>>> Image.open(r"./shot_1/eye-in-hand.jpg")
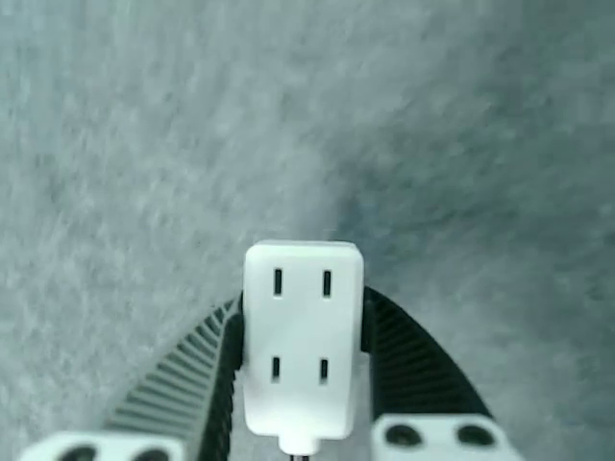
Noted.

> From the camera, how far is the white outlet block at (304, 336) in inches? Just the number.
4.4
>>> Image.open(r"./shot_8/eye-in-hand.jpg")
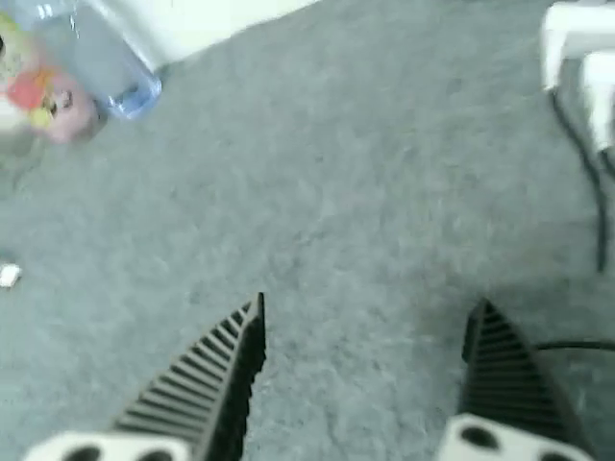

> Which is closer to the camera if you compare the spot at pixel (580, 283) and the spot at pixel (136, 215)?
spot at pixel (580, 283)
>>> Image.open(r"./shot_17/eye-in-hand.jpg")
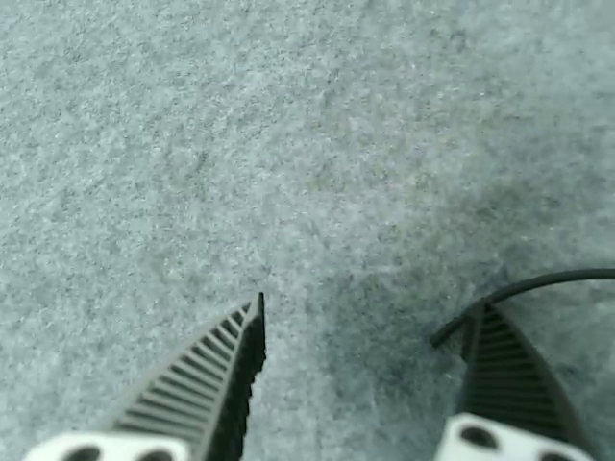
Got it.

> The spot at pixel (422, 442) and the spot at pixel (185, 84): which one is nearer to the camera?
spot at pixel (422, 442)
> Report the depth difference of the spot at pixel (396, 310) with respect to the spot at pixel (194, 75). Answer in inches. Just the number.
-2.4
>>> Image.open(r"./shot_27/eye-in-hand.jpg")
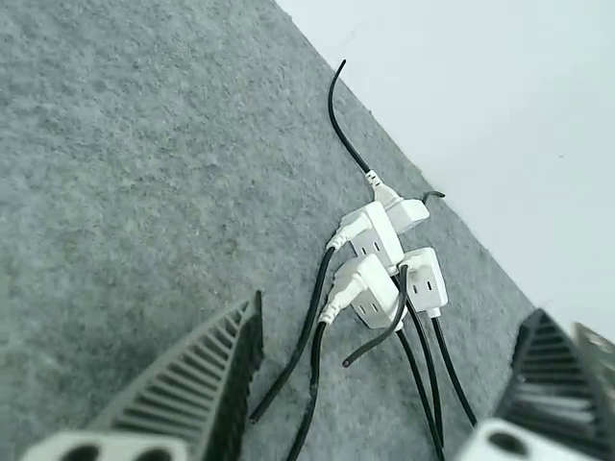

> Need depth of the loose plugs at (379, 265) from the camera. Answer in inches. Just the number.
11.6
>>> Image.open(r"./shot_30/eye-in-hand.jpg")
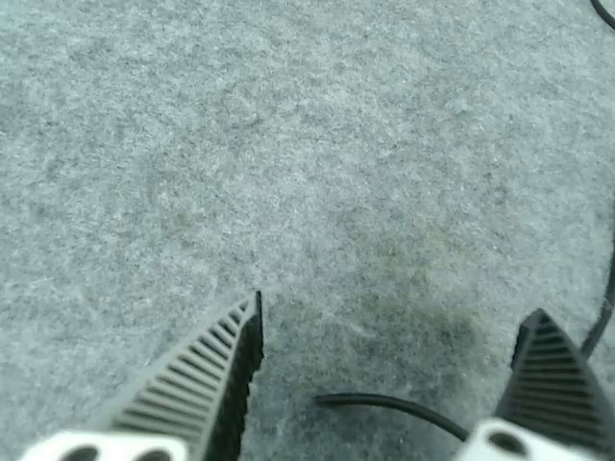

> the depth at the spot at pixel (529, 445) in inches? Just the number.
2.6
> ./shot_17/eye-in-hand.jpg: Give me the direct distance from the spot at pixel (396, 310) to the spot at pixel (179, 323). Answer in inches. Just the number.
3.4
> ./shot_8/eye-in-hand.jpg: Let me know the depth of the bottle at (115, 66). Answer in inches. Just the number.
18.1
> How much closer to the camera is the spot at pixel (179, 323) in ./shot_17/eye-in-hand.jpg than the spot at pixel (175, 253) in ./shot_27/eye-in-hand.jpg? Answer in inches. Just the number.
1.5
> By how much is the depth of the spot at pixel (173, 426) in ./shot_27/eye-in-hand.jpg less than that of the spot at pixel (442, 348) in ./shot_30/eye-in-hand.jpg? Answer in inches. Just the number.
3.5
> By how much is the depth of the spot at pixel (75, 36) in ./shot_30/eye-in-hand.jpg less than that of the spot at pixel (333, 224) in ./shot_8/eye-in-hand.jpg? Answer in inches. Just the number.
5.4
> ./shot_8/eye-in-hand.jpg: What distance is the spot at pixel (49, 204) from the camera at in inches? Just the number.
18.4
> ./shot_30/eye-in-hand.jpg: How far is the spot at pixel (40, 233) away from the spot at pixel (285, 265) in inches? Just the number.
3.5
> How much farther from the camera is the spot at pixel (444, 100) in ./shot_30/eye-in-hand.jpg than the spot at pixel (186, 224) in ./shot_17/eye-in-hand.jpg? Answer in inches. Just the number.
1.4
